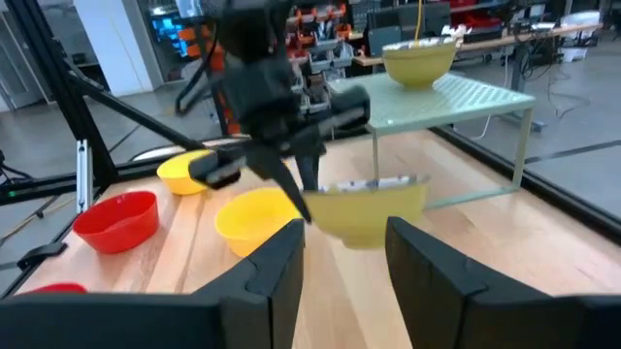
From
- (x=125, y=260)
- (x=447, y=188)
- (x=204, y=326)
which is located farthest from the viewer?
(x=447, y=188)

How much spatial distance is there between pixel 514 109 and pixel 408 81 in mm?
162

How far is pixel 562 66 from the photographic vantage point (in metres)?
3.850

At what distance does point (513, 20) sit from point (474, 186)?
2.826m

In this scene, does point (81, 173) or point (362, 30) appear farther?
point (362, 30)

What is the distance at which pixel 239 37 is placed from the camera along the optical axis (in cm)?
26.7

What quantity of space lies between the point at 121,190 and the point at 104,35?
501.5 cm

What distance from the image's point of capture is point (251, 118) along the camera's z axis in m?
0.280

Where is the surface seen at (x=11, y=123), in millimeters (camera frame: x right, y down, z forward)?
(-4367, -765, 4522)

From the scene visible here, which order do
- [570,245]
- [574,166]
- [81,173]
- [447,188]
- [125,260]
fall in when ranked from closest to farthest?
[570,245] < [125,260] < [447,188] < [81,173] < [574,166]

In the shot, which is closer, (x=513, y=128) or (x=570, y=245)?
(x=570, y=245)

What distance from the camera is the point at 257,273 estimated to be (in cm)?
6.6

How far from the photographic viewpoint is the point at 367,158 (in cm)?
62.8

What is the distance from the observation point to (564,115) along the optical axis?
9.111 feet

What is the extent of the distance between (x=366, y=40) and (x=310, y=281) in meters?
2.199

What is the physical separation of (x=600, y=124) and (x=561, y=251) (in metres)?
3.050

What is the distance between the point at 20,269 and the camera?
0.459 m

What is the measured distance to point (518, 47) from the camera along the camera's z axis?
8.381 feet

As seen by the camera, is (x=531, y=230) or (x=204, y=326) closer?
(x=204, y=326)

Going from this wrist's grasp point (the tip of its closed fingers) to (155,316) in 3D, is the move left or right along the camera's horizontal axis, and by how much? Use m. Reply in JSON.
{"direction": "left", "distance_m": 0.028}

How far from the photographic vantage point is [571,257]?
1.101 feet

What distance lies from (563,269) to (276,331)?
14.96 inches

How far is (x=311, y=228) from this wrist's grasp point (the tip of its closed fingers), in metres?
0.346

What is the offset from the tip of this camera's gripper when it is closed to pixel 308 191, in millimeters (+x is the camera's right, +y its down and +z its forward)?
(-13, -4, 179)

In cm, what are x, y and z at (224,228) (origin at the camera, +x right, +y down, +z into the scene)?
(-11.8, 7.1, 42.7)

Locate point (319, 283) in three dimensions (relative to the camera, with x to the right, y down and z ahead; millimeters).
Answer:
(10, 122, 355)

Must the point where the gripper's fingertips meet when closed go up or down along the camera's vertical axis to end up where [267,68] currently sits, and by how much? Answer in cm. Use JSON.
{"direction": "up", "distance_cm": 10.5}
